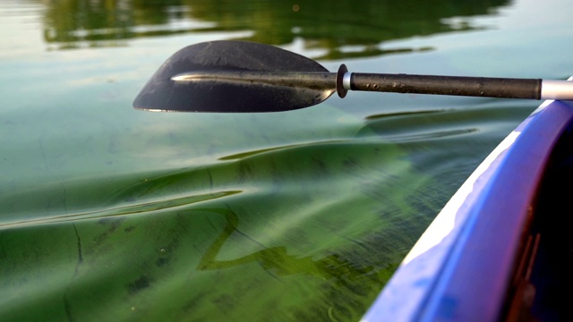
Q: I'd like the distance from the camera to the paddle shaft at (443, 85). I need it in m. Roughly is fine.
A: 1.6 m
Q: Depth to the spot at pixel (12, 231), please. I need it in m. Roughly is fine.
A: 1.6 m
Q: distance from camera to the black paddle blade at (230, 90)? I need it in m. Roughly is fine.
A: 1.9 m
